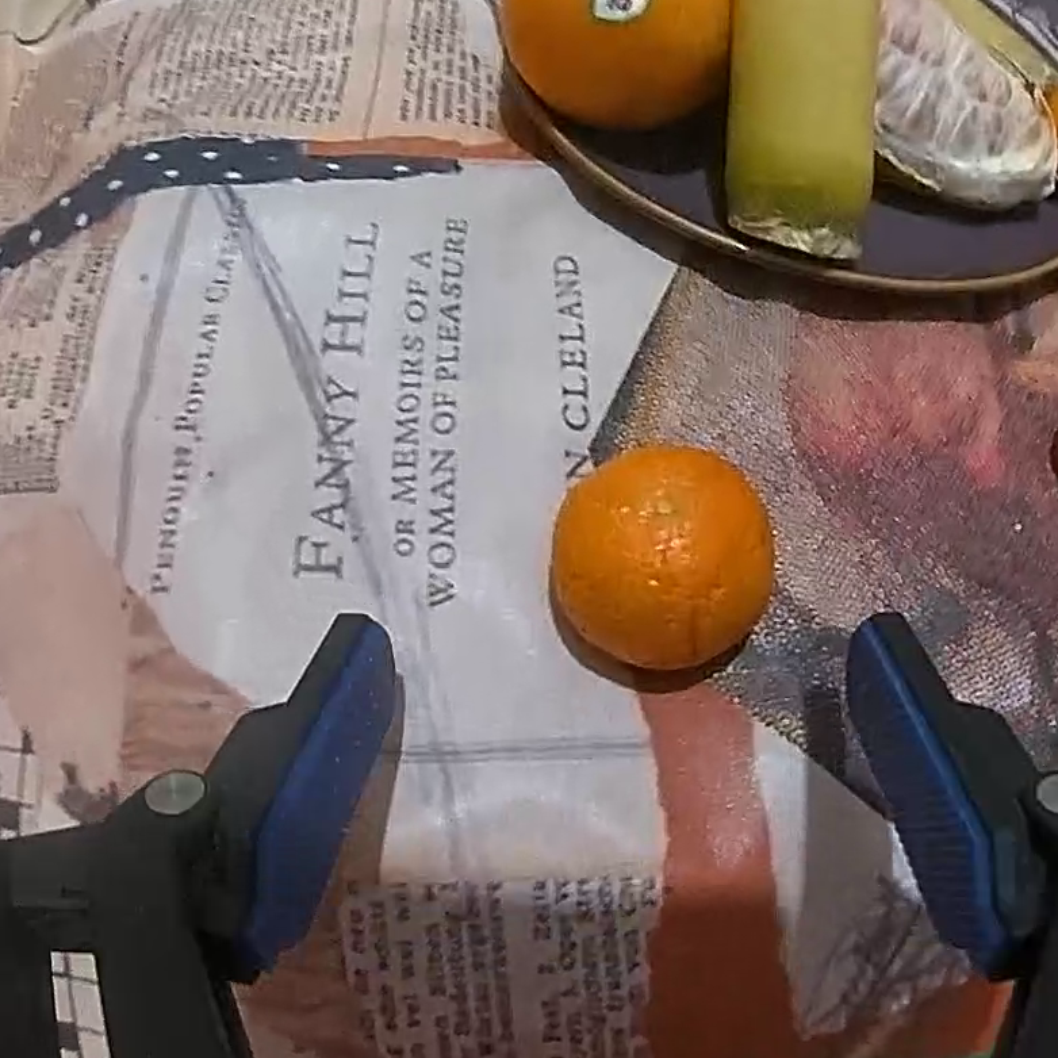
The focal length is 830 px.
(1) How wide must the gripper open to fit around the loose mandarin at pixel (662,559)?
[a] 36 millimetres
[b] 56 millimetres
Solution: [a]
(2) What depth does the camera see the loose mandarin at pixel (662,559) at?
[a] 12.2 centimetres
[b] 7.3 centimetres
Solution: [a]
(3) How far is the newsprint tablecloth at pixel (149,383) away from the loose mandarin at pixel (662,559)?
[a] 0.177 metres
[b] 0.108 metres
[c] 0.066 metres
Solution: [b]
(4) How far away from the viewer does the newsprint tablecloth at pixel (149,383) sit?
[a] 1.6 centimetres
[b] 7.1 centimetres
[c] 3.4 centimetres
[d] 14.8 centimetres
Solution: [d]
